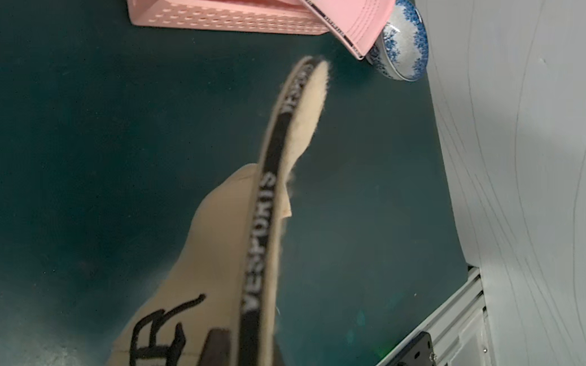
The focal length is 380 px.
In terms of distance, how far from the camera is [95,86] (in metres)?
0.308

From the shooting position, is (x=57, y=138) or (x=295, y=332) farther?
(x=295, y=332)

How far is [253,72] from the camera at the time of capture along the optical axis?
43.0 centimetres

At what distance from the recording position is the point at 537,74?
64.3 centimetres

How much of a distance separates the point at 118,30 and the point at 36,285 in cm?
21.5

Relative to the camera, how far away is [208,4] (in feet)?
1.005

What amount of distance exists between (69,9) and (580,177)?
0.727 meters

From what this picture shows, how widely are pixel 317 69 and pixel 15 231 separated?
27.9 centimetres

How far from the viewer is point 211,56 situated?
15.38 inches

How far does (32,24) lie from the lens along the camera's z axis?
27.3 centimetres

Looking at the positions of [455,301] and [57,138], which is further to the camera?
[455,301]

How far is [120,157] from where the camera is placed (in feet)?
1.065

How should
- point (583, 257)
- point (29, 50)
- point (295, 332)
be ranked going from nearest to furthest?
1. point (29, 50)
2. point (295, 332)
3. point (583, 257)

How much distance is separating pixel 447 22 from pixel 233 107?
0.497 metres

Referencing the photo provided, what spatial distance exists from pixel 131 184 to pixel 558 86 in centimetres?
64.1

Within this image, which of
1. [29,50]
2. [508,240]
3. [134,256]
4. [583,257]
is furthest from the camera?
[508,240]

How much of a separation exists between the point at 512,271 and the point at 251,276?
2.577 ft

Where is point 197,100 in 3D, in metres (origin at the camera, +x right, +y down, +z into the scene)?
(-0.101, -0.082, 0.379)

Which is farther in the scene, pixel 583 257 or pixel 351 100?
pixel 583 257

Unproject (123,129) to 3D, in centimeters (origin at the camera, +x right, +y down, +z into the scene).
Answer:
(-15.6, -4.7, 32.7)

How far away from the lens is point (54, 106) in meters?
0.286

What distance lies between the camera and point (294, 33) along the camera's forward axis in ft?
1.515

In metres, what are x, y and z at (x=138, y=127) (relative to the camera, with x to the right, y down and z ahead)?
(-0.146, -0.049, 0.335)
